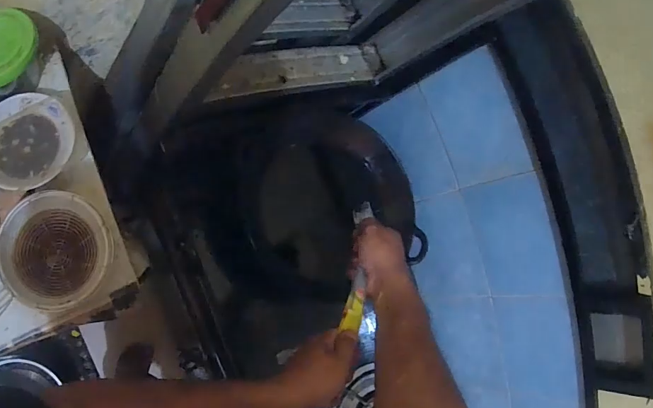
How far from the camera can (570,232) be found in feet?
1.894

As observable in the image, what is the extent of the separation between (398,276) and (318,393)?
15.3cm

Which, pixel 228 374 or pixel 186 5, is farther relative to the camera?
pixel 228 374

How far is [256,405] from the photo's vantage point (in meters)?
0.374

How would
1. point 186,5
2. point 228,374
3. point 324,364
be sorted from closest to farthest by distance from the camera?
point 324,364, point 186,5, point 228,374

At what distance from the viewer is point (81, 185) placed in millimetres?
587

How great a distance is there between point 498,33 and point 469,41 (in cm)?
5.3

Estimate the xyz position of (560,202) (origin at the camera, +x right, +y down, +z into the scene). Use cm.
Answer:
(34.2, -1.9, 57.3)

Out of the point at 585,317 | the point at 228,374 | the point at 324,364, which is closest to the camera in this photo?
the point at 324,364

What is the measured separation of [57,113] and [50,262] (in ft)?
0.748

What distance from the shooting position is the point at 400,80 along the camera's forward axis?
29.79 inches

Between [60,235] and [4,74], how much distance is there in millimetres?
255

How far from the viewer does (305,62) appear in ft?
2.345

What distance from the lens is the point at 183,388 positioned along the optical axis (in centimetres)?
32.7

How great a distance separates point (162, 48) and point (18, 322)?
46.0 centimetres

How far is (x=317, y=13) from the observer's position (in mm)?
736

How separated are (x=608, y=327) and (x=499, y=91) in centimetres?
38.3

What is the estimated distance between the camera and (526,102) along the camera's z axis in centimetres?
57.1

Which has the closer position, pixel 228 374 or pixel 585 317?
pixel 585 317

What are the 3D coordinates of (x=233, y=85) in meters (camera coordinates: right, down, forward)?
(-0.134, -0.184, 0.642)

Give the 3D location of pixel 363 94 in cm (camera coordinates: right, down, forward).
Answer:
(7.5, -20.7, 81.0)

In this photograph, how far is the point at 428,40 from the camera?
0.663 metres

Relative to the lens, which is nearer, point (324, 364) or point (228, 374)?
point (324, 364)
